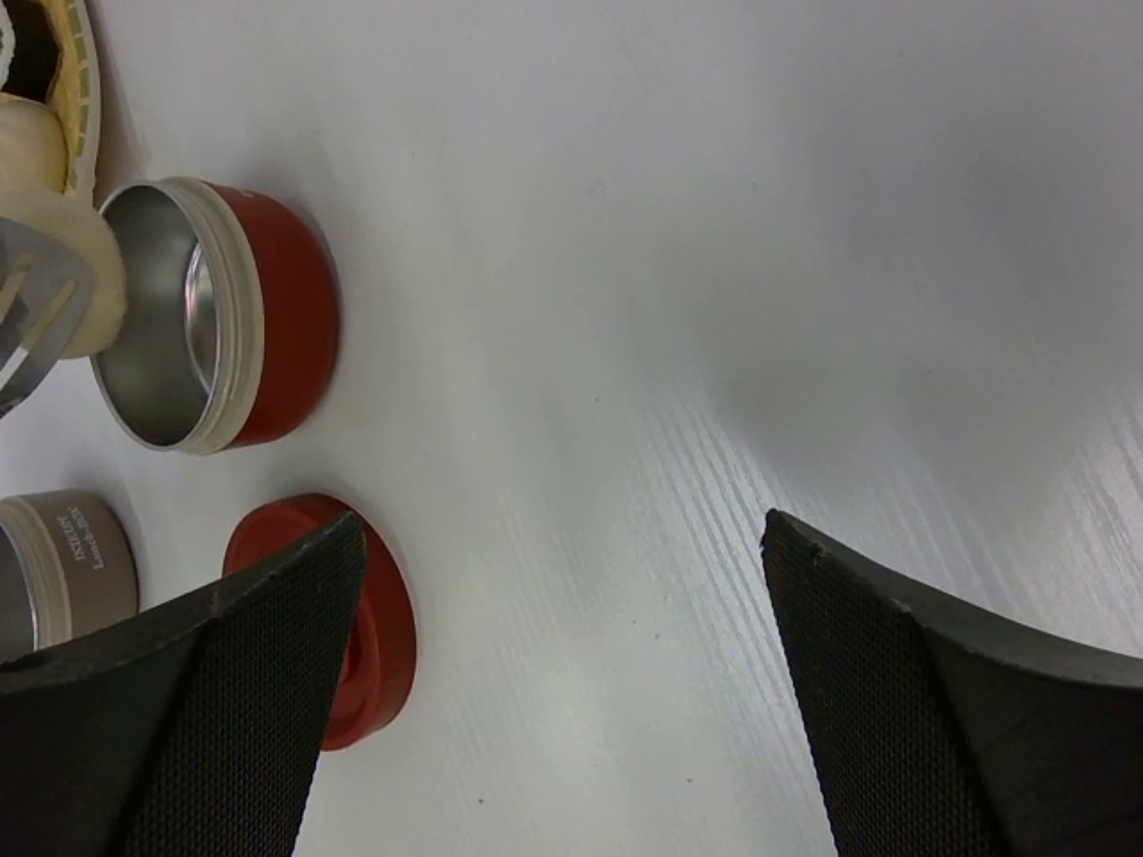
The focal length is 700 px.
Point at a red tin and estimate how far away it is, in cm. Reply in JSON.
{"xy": [270, 313], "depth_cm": 27.4}
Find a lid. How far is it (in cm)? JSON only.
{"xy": [388, 625], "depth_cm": 28.9}
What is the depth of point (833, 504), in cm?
19.7
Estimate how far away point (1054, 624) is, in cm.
17.1
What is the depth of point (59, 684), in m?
0.063
